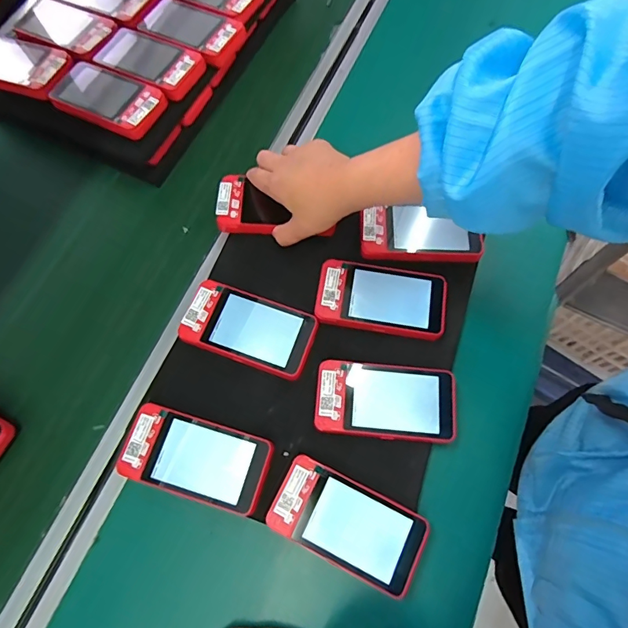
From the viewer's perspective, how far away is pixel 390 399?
0.43m

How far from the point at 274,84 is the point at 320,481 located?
1.601 feet

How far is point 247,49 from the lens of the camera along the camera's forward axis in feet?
1.86

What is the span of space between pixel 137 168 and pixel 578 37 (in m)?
0.42

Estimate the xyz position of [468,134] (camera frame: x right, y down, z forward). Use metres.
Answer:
(0.092, -0.106, 0.267)

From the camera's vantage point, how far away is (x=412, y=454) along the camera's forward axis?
389 mm

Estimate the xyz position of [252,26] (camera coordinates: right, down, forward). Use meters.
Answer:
(-0.078, -0.364, 0.570)

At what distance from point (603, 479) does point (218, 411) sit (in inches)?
12.70

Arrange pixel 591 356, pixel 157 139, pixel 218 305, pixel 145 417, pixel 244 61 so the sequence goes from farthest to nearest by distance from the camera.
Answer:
pixel 591 356 > pixel 244 61 > pixel 157 139 > pixel 218 305 > pixel 145 417

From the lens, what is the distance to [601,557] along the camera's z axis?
31.3 centimetres

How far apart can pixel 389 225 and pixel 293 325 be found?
0.14 meters

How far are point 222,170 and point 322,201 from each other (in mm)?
195

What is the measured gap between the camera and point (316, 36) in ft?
1.97

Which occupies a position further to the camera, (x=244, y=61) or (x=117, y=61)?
(x=244, y=61)

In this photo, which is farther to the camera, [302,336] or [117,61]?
[117,61]

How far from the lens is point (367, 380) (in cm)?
43.8

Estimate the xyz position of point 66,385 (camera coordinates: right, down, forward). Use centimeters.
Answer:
(-24.4, 7.1, 44.6)

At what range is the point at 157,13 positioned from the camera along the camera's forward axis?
1.682 feet

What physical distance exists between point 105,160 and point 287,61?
0.880 feet

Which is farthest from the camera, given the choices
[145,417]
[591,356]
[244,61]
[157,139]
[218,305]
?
[591,356]

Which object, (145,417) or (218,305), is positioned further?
(218,305)

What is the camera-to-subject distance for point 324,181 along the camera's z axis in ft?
1.27

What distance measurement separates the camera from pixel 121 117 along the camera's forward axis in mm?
467
